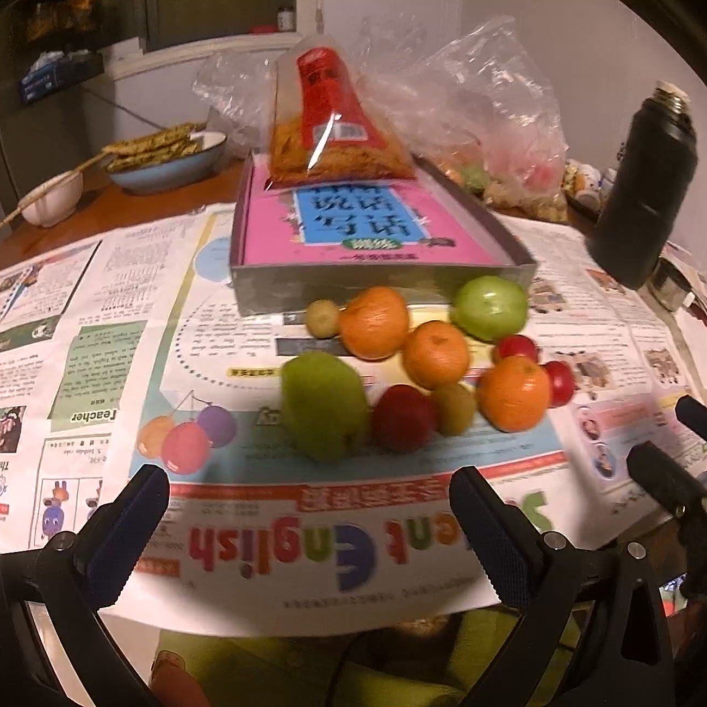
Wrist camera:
Question: Is the green fruit at pixel (326, 411) small enough across to fit a 0.05 m opening? (Y/N)
Answer: Y

Question: How far off is the small yellow fruit at pixel (323, 315) from the green fruit at pixel (326, 411)?
Answer: Around 0.074 m.

Question: The green fruit at pixel (326, 411) is how far from the camera?
Answer: The green fruit at pixel (326, 411) sits about 0.139 m away.

